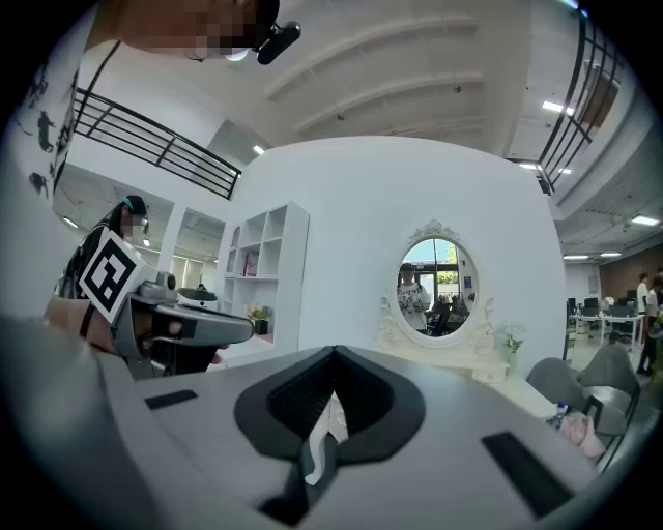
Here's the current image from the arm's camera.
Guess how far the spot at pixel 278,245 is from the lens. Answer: About 1.27 metres
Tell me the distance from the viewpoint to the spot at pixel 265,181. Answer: About 2.02 metres
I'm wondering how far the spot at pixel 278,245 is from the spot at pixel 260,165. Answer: About 2.04 metres
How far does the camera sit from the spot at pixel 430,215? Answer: About 0.87 metres
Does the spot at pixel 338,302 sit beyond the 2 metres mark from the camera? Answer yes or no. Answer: No
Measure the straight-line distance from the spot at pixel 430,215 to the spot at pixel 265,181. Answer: About 2.18 metres
